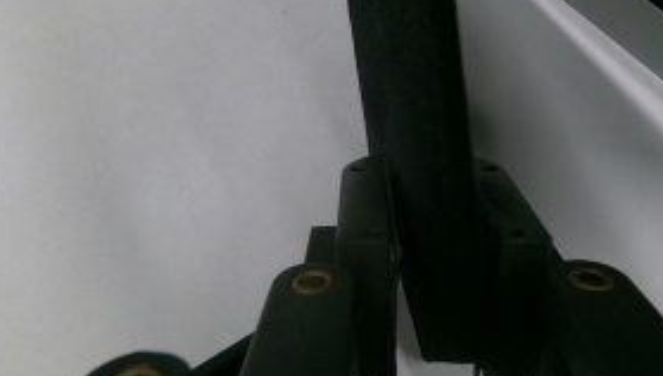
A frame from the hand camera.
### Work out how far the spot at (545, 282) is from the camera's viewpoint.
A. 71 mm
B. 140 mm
A

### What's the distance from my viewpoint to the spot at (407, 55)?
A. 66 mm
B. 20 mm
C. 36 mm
A

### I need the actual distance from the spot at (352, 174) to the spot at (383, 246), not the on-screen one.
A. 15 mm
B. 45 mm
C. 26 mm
C

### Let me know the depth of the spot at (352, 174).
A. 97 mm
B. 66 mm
A

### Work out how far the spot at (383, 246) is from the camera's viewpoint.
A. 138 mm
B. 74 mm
B

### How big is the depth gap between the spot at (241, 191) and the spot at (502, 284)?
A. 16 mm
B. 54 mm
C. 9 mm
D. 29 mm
B

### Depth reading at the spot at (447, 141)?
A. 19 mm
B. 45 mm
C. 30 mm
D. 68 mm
D

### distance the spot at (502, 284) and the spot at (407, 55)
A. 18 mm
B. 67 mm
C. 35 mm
C

